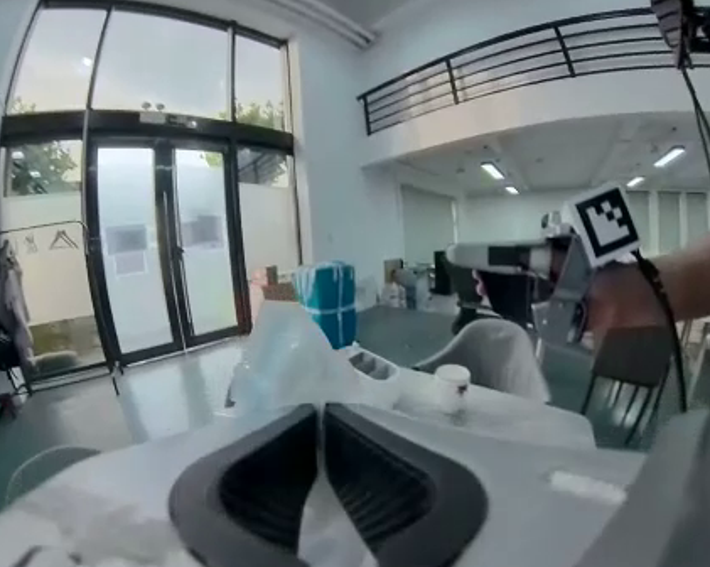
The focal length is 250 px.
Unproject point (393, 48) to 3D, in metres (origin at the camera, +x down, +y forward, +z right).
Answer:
(-3.602, 3.102, 0.740)

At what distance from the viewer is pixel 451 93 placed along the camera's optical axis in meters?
2.826

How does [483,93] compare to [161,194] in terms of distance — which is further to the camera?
[483,93]

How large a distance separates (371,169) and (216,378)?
3710mm

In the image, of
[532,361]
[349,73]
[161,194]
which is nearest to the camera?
[532,361]

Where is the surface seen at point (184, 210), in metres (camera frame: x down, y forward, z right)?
(-0.778, 2.230, -1.764)

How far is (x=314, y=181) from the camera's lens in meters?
3.169

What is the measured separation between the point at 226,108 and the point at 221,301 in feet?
7.657

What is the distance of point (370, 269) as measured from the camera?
420.8 cm

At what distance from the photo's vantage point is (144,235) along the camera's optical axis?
194.7 cm

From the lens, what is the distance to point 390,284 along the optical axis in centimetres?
456.6

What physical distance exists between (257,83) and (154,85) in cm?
134.7

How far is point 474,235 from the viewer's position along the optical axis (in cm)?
628.9

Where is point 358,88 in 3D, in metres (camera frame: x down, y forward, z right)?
(-3.176, 3.564, 0.156)

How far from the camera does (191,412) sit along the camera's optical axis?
1.450 m

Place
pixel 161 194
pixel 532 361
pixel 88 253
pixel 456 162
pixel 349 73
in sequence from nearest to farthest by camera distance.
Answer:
pixel 532 361, pixel 88 253, pixel 161 194, pixel 349 73, pixel 456 162

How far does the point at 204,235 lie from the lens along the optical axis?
2.441 metres

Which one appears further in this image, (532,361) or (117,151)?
(117,151)

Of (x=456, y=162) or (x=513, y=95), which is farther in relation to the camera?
(x=456, y=162)

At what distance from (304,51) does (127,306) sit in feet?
13.023

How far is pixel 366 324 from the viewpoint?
134.98 inches

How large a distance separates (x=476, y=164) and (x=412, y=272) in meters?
2.255

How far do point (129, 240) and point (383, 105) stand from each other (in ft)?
12.615
